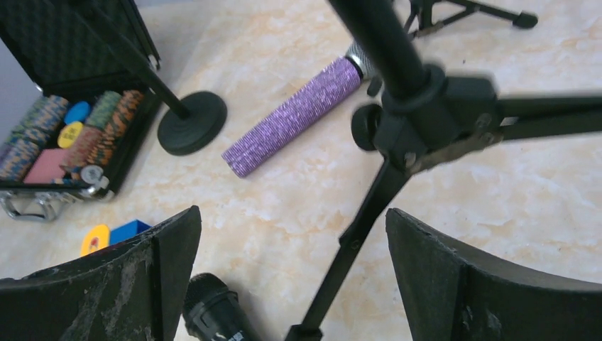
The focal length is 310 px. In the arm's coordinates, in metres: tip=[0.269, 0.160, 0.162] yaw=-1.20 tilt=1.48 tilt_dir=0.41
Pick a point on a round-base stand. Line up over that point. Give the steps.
Round-base stand: at (192, 121)
Where the gripper would land: (351, 290)
Gap right in the picture ≈ -0.197 m
Gap up in the picture ≈ 0.234 m
Picture right, in the arm's axes = (cos(yaw), sin(yaw)) = (cos(-1.20), sin(-1.20)) = (0.362, -0.932)
Picture up, in the arm's axes = (-sin(yaw), cos(yaw)) = (0.932, 0.362)
Move = gap right × picture right + gap up × picture up = -0.197 × (0.362, -0.932) + 0.234 × (0.932, 0.362) = (0.147, 0.268) m
Goal = tip + move = (0.269, 0.160) + (0.147, 0.268) = (0.416, 0.428) m
Distance to move = √(0.147² + 0.268²) = 0.306 m
Lined up already (within 0.02 m)? 0.306 ≥ 0.02, so no
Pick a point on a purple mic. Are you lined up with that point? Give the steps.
Purple mic: at (298, 114)
Where the gripper would land: (351, 290)
Gap right in the picture ≈ -0.036 m
Gap up in the picture ≈ 0.188 m
Picture right, in the arm's axes = (cos(yaw), sin(yaw)) = (cos(-1.20), sin(-1.20)) = (0.362, -0.932)
Picture up, in the arm's axes = (-sin(yaw), cos(yaw)) = (0.932, 0.362)
Move = gap right × picture right + gap up × picture up = -0.036 × (0.362, -0.932) + 0.188 × (0.932, 0.362) = (0.162, 0.102) m
Goal = tip + move = (0.269, 0.160) + (0.162, 0.102) = (0.431, 0.262) m
Distance to move = √(0.162² + 0.102²) = 0.191 m
Lined up (within 0.02 m)? 0.191 ≥ 0.02, so no
